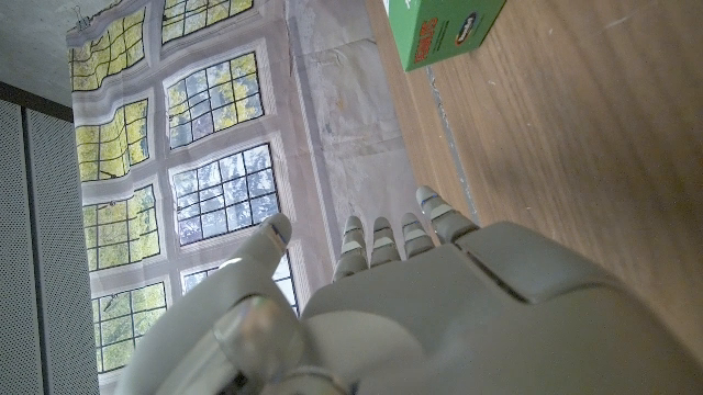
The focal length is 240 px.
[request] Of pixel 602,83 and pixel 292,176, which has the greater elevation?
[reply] pixel 292,176
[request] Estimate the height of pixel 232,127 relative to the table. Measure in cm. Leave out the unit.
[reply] 38.7
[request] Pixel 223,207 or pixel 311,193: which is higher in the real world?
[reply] pixel 223,207
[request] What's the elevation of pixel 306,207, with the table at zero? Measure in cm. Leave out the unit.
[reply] 24.7
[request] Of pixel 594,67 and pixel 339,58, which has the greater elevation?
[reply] pixel 339,58
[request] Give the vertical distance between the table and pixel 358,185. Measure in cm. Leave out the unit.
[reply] 12.2
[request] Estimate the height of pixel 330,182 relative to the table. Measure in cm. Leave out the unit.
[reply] 17.9
